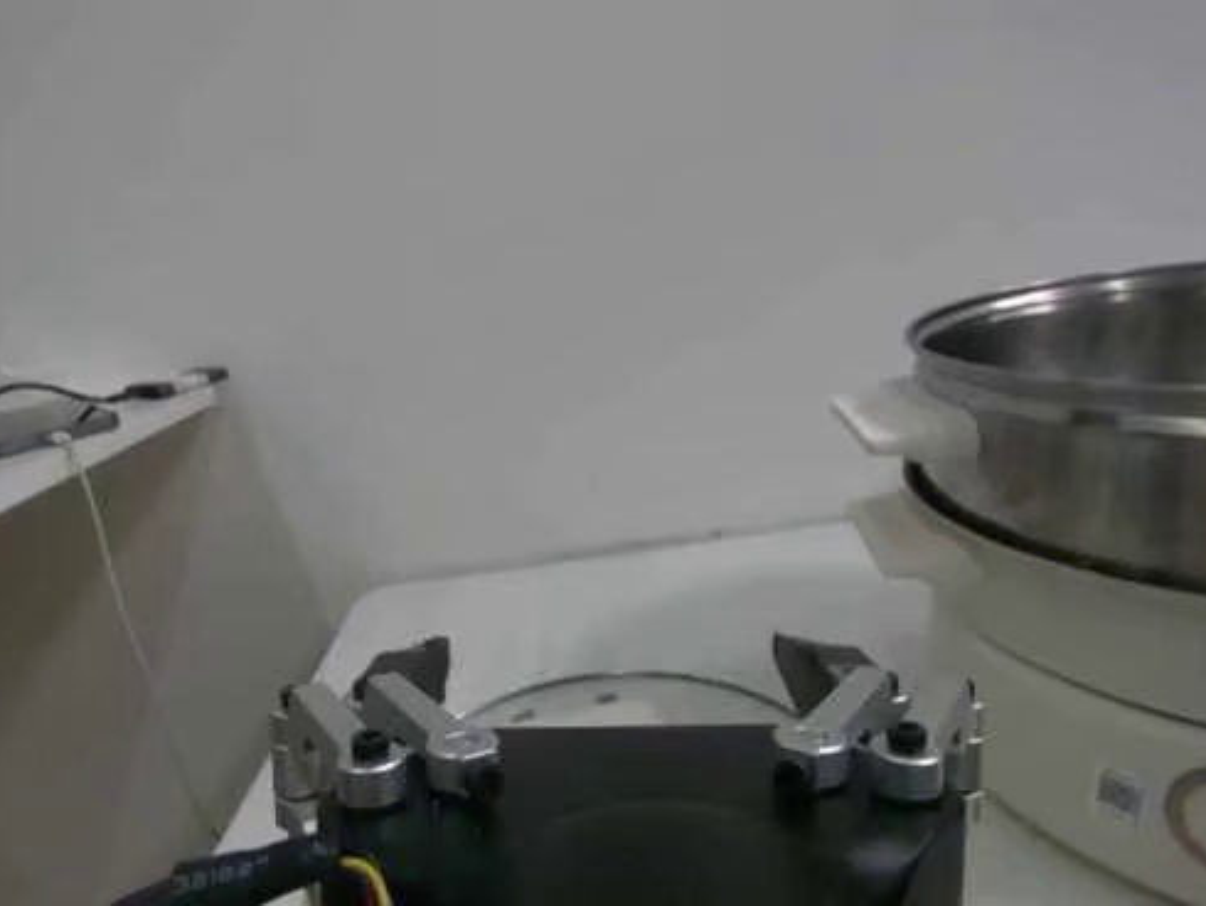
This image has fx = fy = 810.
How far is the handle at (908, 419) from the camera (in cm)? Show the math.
Real size ≈ 4.9 cm
Opposite edges: (848, 428), (965, 412)
Size in the image = √((965 − 848)² + (428 − 412)²) = 118 px
Distance = focal length × real size / size in the image = 810 × 4.9 / 118 = 33.6 cm
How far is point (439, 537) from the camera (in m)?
0.761
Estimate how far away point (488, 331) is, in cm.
70.5
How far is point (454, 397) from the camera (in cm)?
72.3
